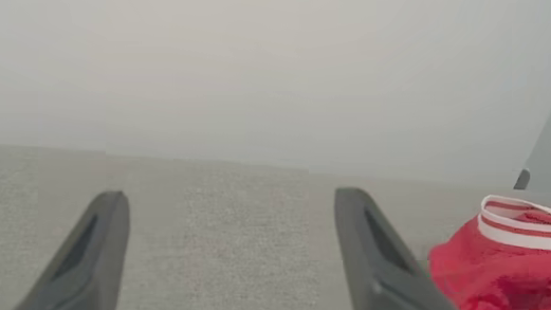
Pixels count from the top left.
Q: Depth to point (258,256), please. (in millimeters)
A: 343
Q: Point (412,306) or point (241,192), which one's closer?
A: point (412,306)
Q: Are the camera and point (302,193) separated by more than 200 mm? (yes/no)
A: Yes
